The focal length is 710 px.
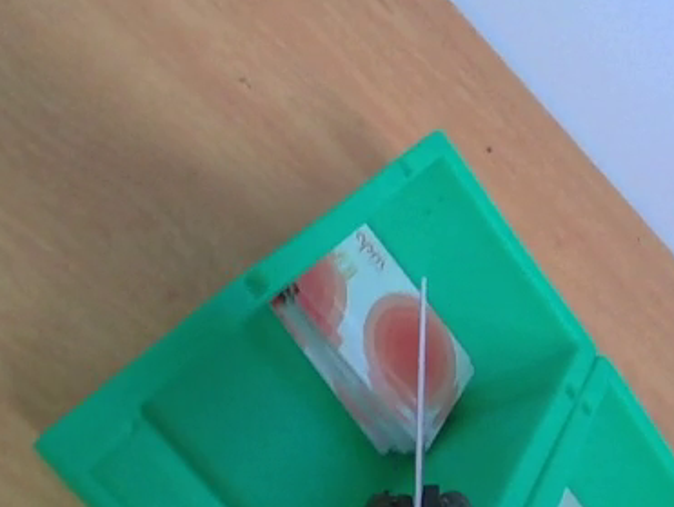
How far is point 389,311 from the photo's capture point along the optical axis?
0.31 m

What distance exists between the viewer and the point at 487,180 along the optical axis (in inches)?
17.50

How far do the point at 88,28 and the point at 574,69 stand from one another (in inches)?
13.28

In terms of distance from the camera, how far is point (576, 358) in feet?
0.95

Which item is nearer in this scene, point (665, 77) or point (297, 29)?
point (297, 29)

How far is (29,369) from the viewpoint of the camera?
0.24 m

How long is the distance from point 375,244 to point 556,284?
0.18 m

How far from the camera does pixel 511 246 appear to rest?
0.975ft

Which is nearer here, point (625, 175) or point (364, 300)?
point (364, 300)

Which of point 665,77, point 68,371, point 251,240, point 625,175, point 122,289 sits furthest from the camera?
point 625,175

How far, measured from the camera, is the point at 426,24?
1.551 feet

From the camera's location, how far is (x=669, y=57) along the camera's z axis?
1.535 ft

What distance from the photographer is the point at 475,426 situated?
0.30 m

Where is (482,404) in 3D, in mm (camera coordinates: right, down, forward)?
(65, 67, 309)

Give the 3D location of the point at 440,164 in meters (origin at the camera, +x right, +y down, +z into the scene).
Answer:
(0.043, -0.036, 0.290)

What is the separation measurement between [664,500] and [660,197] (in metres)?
0.30

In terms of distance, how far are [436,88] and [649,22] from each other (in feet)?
0.50

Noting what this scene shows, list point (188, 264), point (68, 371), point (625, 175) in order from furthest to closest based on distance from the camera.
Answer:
point (625, 175) → point (188, 264) → point (68, 371)

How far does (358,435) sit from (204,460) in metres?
0.07

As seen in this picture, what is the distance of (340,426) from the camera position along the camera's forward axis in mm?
300

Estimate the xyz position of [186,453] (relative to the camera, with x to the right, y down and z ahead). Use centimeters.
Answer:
(-5.3, 7.1, 25.6)

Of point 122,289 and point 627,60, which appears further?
point 627,60

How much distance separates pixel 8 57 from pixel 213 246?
4.04 inches
